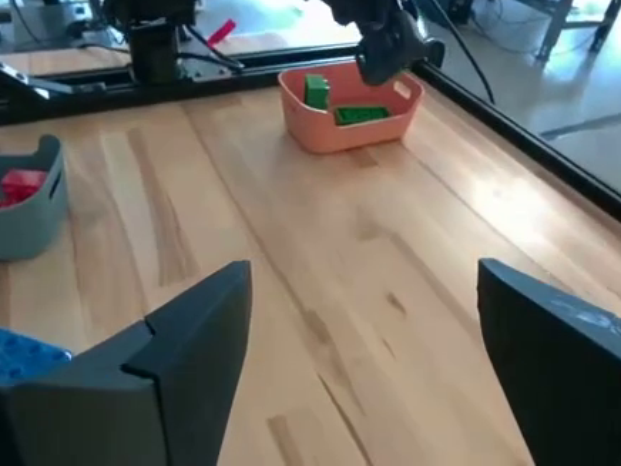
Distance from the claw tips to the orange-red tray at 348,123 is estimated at 42.6 centimeters.
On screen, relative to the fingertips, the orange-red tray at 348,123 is higher.
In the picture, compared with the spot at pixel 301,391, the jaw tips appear higher.
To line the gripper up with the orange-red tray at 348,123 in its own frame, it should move 0.7 centimeters right and 4.0 centimeters down.
